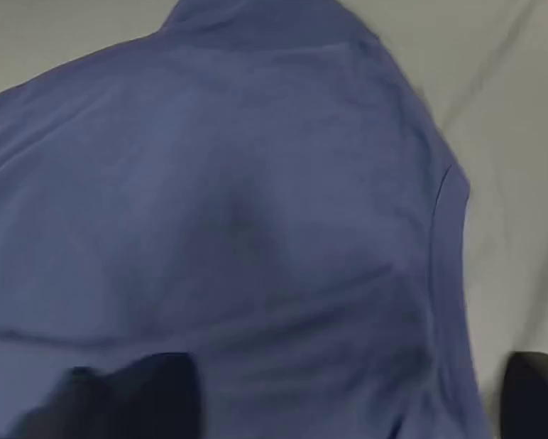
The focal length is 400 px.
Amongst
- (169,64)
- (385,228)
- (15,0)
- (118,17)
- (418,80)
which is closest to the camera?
(385,228)

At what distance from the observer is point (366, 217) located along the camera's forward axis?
0.743 feet

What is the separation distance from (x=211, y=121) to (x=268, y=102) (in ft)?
0.144

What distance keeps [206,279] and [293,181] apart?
80 millimetres

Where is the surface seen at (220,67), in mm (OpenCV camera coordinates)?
(-48, -125, 320)

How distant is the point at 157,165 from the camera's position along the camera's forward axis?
0.912ft

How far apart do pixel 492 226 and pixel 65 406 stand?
217 millimetres

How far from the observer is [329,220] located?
0.231 meters

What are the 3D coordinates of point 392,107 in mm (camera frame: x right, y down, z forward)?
(81, -78, 263)

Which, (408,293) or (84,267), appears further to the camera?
(84,267)

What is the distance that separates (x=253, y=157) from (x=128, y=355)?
14.5cm

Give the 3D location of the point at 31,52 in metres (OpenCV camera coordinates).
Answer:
(-0.315, -0.198, 0.429)

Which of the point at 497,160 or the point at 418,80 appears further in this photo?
the point at 418,80

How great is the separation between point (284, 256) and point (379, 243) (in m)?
0.053

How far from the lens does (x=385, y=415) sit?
0.169 m

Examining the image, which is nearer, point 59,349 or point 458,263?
point 458,263

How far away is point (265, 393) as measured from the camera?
18.6 centimetres

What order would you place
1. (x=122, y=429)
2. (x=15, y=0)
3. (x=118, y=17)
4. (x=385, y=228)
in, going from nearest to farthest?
(x=122, y=429) < (x=385, y=228) < (x=118, y=17) < (x=15, y=0)

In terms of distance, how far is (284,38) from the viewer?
1.046 ft

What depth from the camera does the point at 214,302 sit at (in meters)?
0.218

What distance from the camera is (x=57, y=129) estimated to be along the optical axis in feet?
1.071

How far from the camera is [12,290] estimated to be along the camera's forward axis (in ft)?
0.825

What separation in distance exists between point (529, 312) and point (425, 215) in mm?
80
